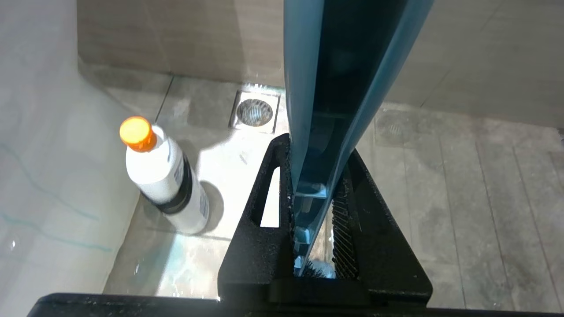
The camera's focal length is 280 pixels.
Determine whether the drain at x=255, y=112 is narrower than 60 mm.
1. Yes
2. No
2. No
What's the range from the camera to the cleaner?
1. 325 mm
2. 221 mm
1. 325 mm
